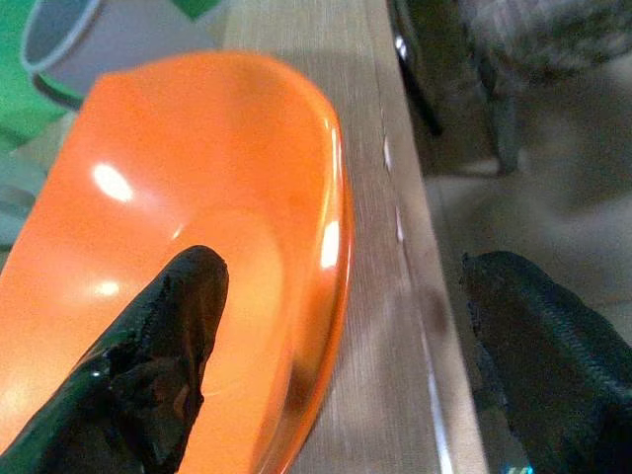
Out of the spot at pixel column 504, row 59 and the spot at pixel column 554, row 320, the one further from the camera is the spot at pixel column 504, row 59.
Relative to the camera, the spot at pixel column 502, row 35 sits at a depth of 454 mm.
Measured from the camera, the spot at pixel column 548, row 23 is 431 mm away.
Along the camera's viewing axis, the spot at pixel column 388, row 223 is 163 mm out.
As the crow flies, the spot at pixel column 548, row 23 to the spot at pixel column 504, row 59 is 56 mm.
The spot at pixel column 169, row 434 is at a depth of 67 mm.
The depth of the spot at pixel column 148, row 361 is 64 mm.
